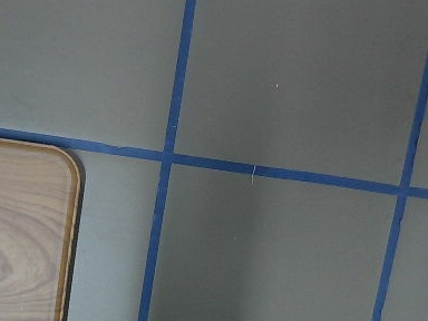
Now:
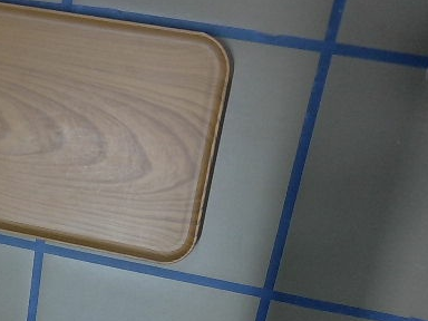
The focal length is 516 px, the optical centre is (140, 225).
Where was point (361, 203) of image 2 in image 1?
[210, 294]
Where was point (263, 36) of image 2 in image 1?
[109, 147]
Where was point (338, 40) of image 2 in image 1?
[175, 151]
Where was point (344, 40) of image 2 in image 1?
[181, 151]
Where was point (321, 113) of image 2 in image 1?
[167, 214]
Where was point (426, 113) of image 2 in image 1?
[256, 212]
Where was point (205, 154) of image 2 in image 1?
[64, 255]
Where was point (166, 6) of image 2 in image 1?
[18, 120]
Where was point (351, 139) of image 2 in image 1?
[195, 237]
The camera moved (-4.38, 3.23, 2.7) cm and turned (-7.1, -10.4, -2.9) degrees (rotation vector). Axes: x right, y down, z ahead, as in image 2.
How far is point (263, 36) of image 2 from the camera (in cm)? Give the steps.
Same point in image 1: (109, 147)
Lens distortion: small
Without the rotation = (109, 147) rotated by (7.1, 10.4, 2.9) degrees = (209, 80)
Shift in x = 209 - 263 = -54 px
Pixels from centre = 209 - 140 = 69 px
Depth = (focal length · move right - pixels from centre · move ahead) / shift = (516 · (-4.38) - 69 · 2.7) / (-54) = (-2260.08 - 186.3) / (-54) = -2446.38 / (-54) = 45.3 cm
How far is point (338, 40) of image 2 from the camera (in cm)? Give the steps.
Same point in image 1: (175, 151)
Lens distortion: small
Without the rotation = (175, 151) rotated by (7.1, 10.4, 2.9) degrees = (279, 85)
Shift in x = 279 - 338 = -59 px
Pixels from centre = 279 - 140 = 139 px
Depth = (focal length · move right - pixels from centre · move ahead) / shift = (516 · (-4.38) - 139 · 2.7) / (-59) = (-2260.08 - 375.3) / (-59) = -2635.38 / (-59) = 44.7 cm
